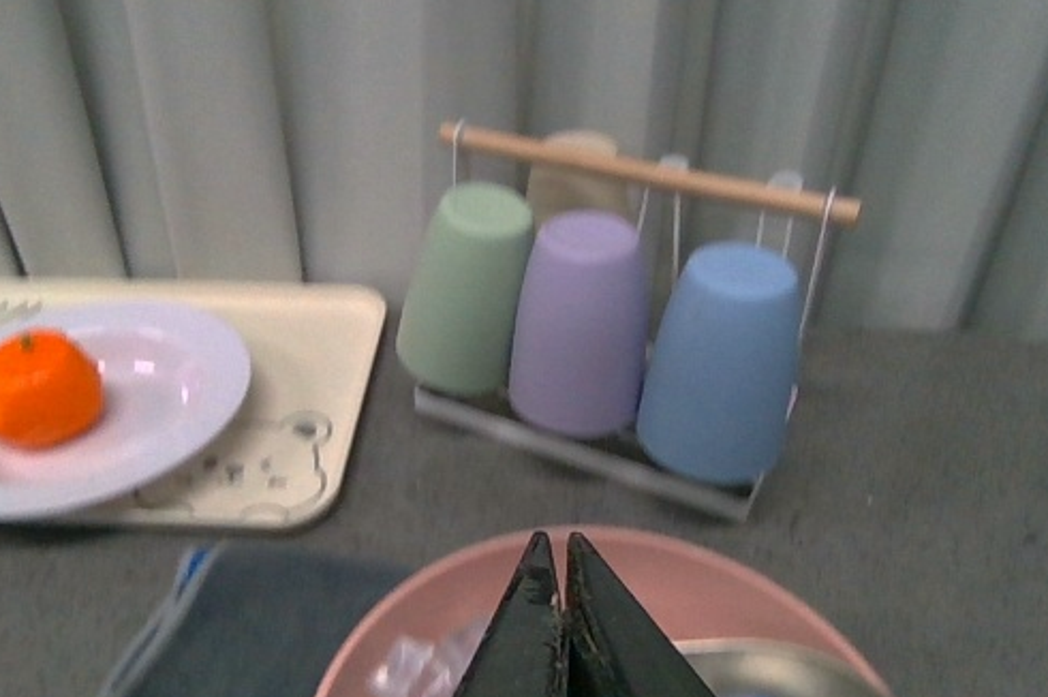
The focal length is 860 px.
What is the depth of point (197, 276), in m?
0.702
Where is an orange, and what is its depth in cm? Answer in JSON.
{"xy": [33, 385], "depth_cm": 51.8}
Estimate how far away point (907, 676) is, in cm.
40.8
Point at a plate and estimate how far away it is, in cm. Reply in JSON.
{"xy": [172, 362], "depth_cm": 61.9}
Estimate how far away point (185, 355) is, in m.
0.614
